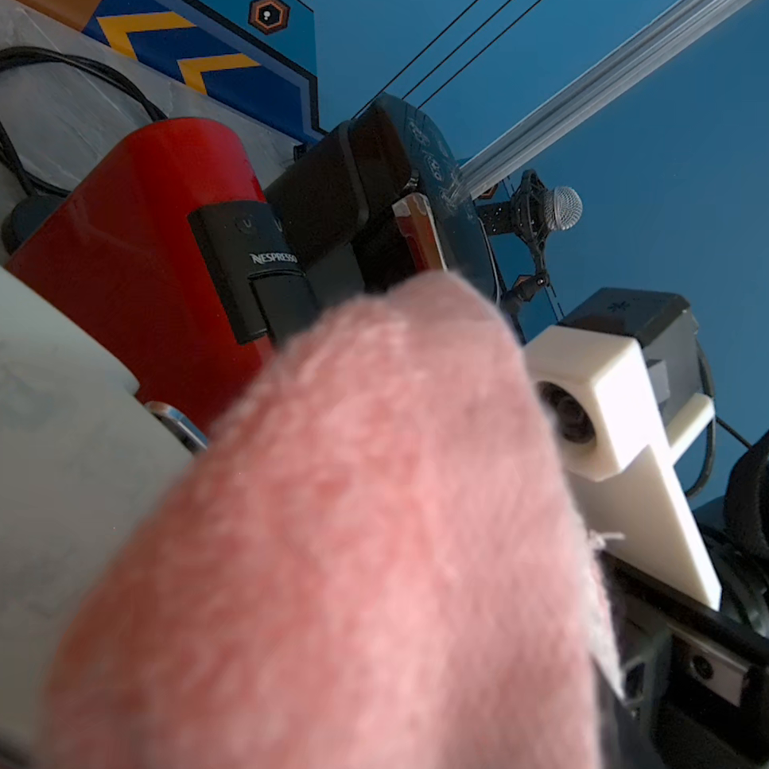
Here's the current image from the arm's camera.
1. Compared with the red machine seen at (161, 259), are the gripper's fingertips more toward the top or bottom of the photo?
bottom
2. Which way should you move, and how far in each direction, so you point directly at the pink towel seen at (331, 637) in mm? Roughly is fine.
14 millimetres left and 30 millimetres up
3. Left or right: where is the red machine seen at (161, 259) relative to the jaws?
left
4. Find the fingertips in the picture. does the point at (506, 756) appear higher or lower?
lower
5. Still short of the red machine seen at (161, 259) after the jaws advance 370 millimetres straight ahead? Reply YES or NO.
NO
